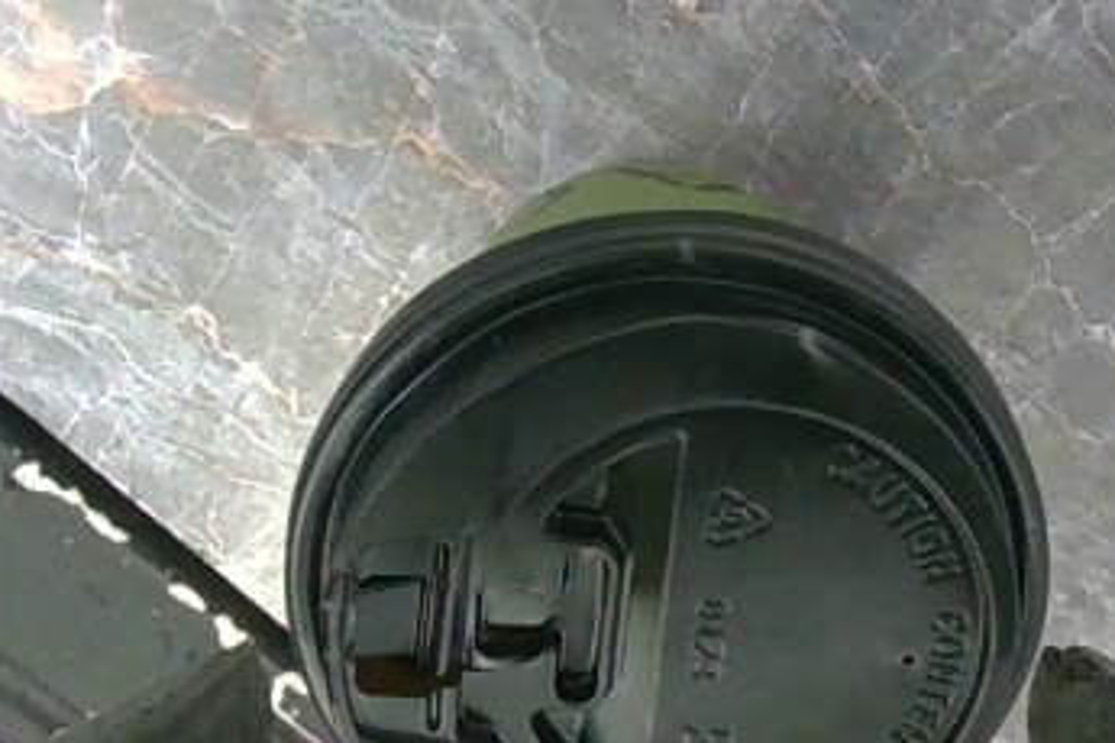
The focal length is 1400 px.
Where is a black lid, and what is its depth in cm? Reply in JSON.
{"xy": [664, 518], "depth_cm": 15.4}
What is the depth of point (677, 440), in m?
0.150
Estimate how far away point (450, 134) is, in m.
0.247
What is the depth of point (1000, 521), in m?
0.157
